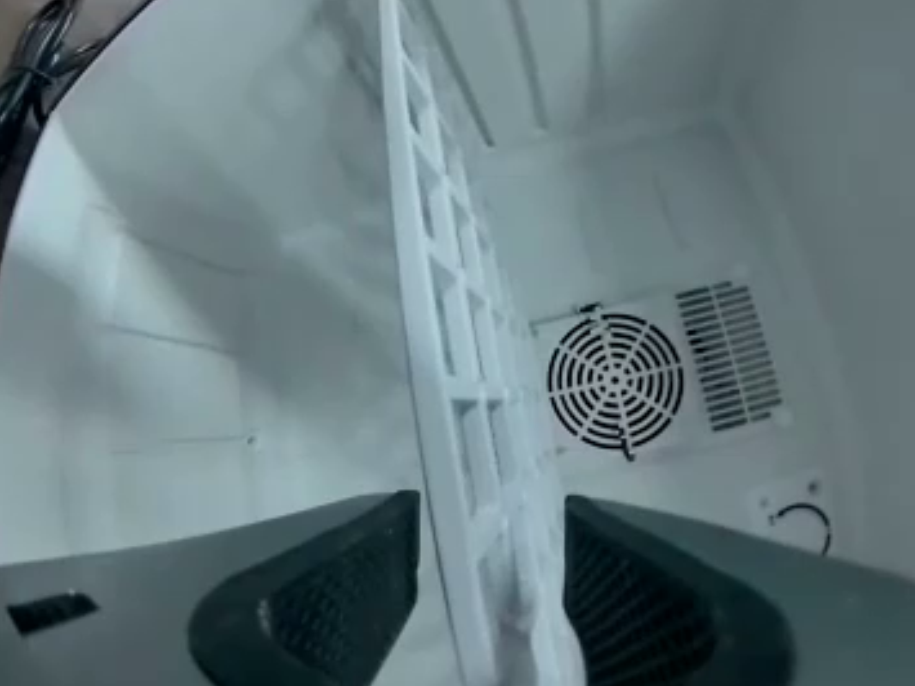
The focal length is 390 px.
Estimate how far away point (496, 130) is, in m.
0.24
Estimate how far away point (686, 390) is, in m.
0.22
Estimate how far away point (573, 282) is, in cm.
24.6
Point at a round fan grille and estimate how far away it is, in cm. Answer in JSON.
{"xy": [617, 367], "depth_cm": 22.6}
